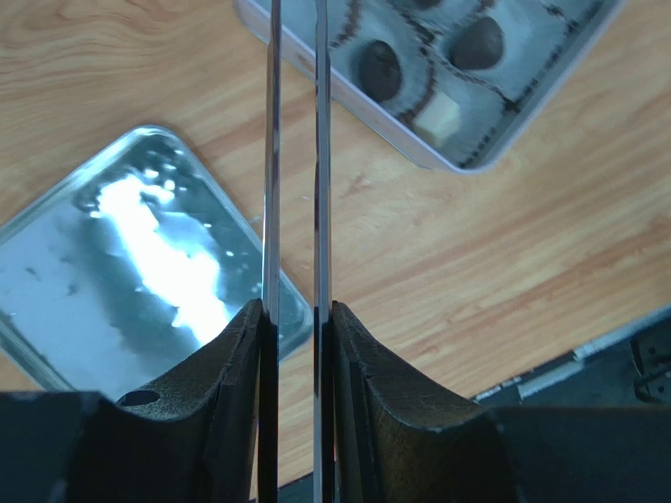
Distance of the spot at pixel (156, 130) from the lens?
28.1 centimeters.
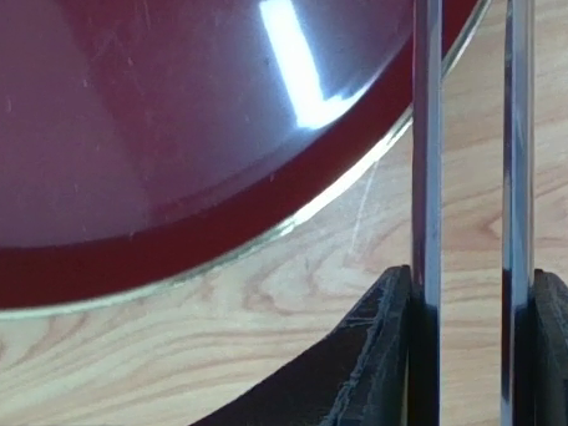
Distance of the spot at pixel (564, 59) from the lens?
21.2 centimeters.
